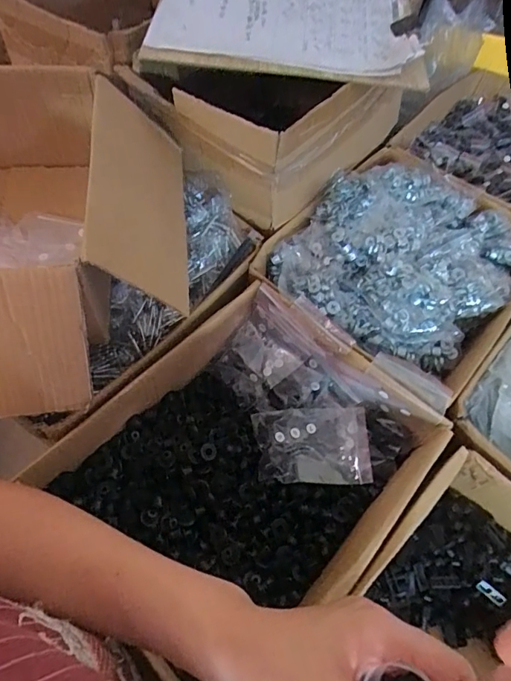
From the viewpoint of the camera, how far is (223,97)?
0.525m

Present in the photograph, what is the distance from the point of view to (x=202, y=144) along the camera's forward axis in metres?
0.500

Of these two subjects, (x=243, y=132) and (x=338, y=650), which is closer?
(x=338, y=650)

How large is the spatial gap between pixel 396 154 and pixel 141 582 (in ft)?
2.046

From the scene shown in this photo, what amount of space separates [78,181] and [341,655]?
0.549m

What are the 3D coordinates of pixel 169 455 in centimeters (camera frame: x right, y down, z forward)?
(-8.6, 11.6, 44.5)

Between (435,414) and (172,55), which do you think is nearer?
(435,414)

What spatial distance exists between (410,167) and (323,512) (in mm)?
449

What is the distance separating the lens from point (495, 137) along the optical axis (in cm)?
75.2

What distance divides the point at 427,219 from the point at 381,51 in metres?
0.206

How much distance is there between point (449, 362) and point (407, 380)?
10.8 cm

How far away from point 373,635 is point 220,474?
0.238 m

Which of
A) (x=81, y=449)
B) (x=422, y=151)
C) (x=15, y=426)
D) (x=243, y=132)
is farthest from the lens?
(x=422, y=151)

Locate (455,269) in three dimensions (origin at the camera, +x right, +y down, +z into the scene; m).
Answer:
(0.231, -0.082, 0.517)

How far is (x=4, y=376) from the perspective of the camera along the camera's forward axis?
1.138 ft

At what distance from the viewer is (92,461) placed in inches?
17.01

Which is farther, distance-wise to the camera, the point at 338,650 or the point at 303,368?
the point at 303,368

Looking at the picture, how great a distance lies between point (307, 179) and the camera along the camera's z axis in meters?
0.517

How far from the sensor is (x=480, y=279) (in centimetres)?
51.8

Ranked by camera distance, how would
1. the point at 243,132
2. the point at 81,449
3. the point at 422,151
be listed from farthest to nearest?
the point at 422,151
the point at 243,132
the point at 81,449

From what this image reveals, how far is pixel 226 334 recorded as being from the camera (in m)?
0.498

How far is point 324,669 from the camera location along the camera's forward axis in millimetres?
217

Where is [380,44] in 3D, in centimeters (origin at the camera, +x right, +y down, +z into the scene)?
(15.1, -35.8, 52.8)
